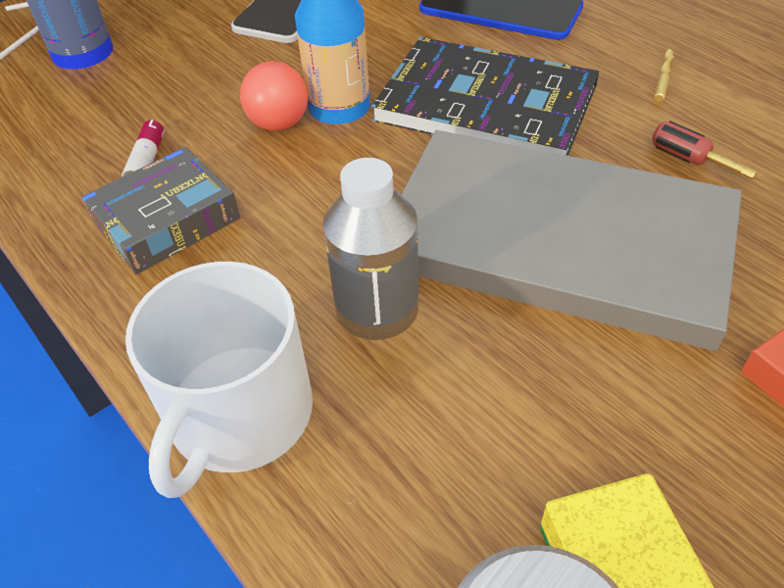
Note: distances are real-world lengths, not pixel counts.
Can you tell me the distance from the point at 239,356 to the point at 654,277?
11.01 inches

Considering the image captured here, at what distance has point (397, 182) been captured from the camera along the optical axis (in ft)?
1.977

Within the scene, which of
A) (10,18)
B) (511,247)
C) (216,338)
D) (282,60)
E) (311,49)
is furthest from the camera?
(10,18)

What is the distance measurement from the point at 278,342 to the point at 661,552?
0.252 metres

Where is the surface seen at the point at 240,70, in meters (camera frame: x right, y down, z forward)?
(-0.145, -0.214, 0.715)

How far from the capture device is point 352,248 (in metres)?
0.439

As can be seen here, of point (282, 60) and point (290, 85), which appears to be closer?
point (290, 85)

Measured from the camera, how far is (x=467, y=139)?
1.964 ft

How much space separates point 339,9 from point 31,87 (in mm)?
326

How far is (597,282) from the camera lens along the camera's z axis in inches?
19.57

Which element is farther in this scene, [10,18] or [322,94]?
[10,18]

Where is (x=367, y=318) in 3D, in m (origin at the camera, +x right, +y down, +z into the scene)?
(-0.016, 0.016, 0.484)

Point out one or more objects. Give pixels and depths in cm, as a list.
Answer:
- screwdriver (693, 147): 58.9 cm
- ball (273, 95): 60.9 cm

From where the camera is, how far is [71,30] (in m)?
0.697

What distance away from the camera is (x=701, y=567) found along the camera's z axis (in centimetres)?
36.5

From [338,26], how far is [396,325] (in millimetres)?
252

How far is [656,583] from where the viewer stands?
361mm

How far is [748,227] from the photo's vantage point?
556 millimetres
